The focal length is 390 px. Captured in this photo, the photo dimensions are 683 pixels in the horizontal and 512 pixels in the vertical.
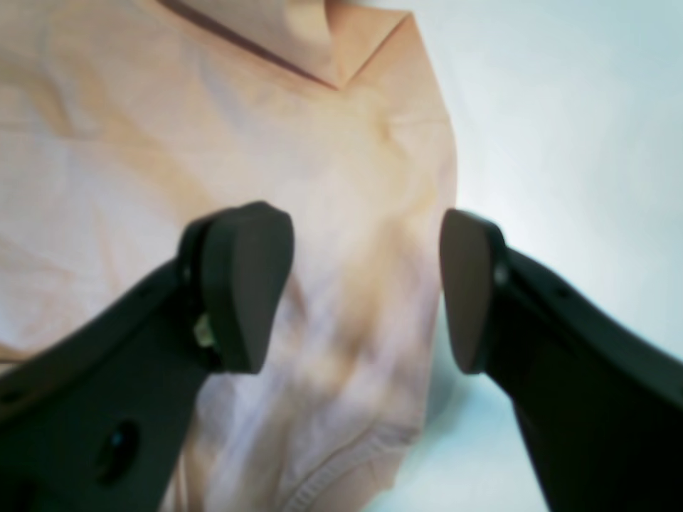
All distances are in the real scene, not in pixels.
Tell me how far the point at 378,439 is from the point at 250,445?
62 mm

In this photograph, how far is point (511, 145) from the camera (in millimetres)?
185

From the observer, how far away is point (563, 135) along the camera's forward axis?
182 mm

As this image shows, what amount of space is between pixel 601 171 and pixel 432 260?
9.0 centimetres

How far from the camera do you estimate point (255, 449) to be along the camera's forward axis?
0.191 meters

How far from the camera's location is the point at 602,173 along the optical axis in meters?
0.180

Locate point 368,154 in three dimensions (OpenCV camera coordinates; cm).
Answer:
(1.4, -5.0, 19.3)

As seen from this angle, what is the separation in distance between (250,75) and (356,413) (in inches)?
6.93

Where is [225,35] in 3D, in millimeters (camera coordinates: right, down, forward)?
(-60, -114, 203)

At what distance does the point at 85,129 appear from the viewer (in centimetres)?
21.0

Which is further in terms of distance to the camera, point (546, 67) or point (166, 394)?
point (546, 67)

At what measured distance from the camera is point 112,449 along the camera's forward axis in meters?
0.066

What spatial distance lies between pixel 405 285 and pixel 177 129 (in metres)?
0.141

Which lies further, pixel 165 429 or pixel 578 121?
pixel 578 121

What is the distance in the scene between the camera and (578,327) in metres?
0.064

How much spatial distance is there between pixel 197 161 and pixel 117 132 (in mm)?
47

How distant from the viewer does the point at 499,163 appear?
18.6 centimetres

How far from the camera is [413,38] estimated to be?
18.9 centimetres

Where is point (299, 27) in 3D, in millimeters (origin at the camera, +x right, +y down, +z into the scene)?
(-19, -106, 181)

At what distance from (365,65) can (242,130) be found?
0.228 ft

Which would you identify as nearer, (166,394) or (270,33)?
(166,394)
